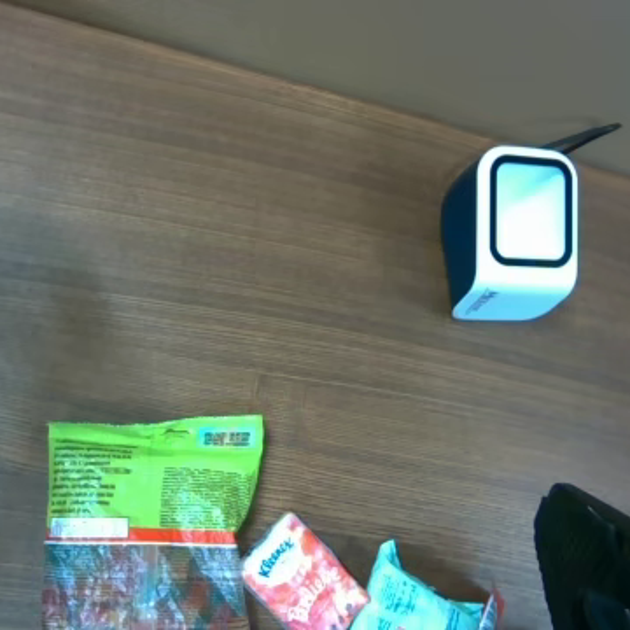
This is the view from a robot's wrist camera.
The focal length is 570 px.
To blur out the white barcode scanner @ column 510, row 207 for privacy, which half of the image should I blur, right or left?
right
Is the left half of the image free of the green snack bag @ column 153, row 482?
no
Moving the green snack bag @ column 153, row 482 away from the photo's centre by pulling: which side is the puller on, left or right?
left
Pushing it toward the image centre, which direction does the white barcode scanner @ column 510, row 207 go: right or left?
left
